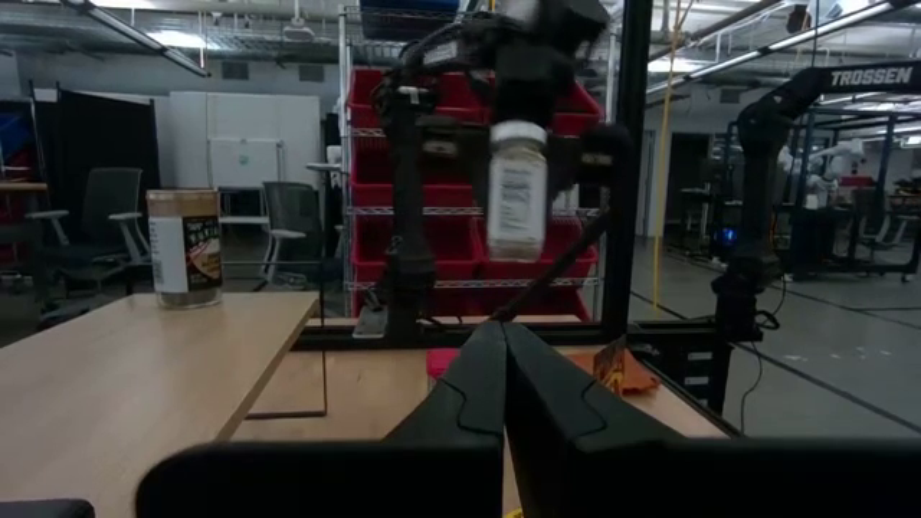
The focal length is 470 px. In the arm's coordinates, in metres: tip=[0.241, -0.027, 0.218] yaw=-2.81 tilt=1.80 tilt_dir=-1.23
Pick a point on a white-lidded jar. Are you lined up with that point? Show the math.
White-lidded jar: pixel (517, 187)
Spot straight below the gripper: below the image
Offset right in the image ≈ 0.030 m
Offset up in the image ≈ 0.281 m
Image right, in the arm's axes = (cos(yaw), sin(yaw)) = (cos(-2.81), sin(-2.81)) = (-0.946, -0.326)
Image up, in the arm's axes = (-sin(yaw), cos(yaw)) = (0.326, -0.946)
Move = offset right × image right + offset up × image up = 0.030 × (-0.946, -0.326) + 0.281 × (0.326, -0.946) = (0.063, -0.276) m
New position = tip + move = (0.241, -0.027) + (0.063, -0.276) = (0.304, -0.303) m
Length of the move = √(0.063² + (-0.276)²) = 0.283 m
Lined up (within 0.02 m)? 0.283 ≥ 0.02, so no
